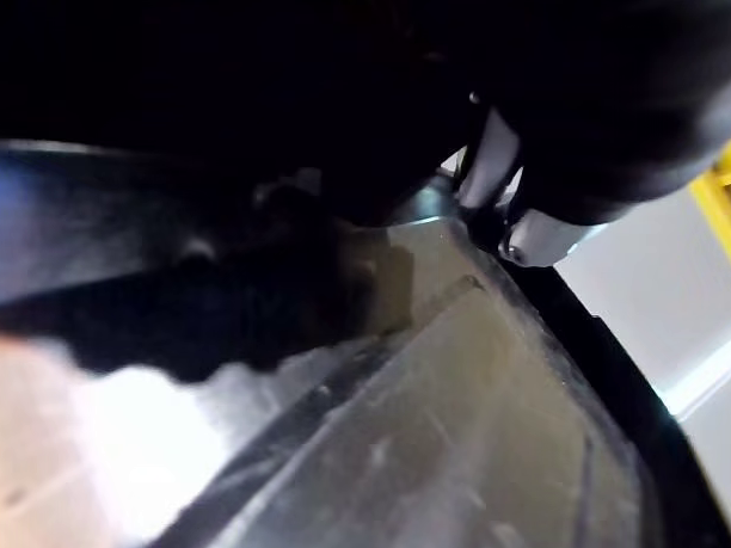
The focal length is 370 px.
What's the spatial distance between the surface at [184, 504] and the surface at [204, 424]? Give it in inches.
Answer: 0.5
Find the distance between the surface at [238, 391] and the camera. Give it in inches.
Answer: 2.9
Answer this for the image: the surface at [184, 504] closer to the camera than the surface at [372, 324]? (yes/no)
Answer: yes
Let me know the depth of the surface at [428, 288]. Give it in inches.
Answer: 4.9
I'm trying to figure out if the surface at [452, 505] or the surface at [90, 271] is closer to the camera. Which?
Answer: surface at [90, 271]
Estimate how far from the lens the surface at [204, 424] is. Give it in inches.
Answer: 2.6
